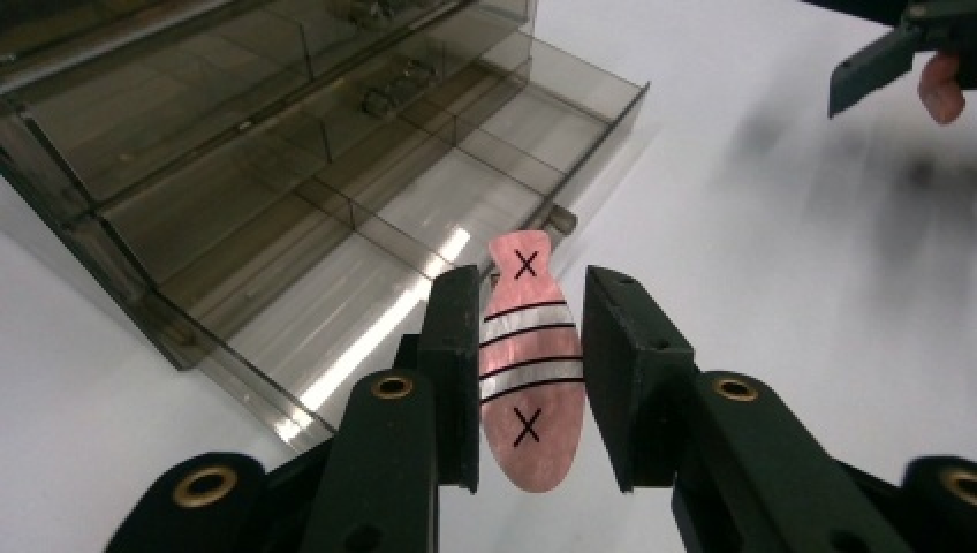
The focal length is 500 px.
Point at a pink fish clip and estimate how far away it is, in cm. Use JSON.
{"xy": [531, 360], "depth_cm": 9.3}
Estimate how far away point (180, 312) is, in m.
0.146
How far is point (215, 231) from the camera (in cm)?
15.4
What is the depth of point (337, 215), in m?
0.208
